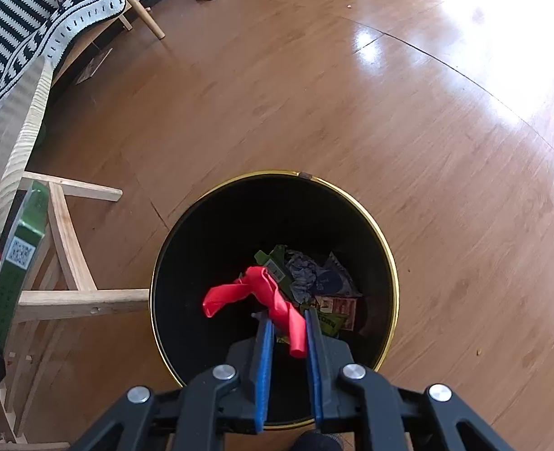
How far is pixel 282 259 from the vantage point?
43.5 cm

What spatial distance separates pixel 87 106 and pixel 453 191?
143.5cm

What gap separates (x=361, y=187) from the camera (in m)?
0.510

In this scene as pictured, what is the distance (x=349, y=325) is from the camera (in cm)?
40.2

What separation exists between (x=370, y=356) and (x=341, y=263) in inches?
7.65

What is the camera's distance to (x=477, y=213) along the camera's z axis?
16.94 inches

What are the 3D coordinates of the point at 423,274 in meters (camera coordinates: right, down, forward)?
(0.255, 0.082, 0.431)

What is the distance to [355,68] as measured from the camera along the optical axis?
0.609 m

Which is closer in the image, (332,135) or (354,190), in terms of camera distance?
(354,190)

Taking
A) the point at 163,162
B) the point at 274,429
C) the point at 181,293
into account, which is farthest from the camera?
the point at 163,162

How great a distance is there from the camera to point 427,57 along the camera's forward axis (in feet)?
1.867

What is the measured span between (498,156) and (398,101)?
25.7 cm

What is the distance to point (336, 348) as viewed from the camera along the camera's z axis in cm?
9.0

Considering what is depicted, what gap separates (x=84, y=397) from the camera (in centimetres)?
55.4

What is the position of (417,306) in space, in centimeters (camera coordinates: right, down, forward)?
(24.0, 13.4, 41.8)

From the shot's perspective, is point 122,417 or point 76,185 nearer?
point 122,417

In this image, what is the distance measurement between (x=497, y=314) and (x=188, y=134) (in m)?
0.811

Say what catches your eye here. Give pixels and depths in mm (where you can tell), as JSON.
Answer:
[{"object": "crumpled red wrapper", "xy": [263, 295]}, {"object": "open bin", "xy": [216, 227], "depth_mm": 332}]
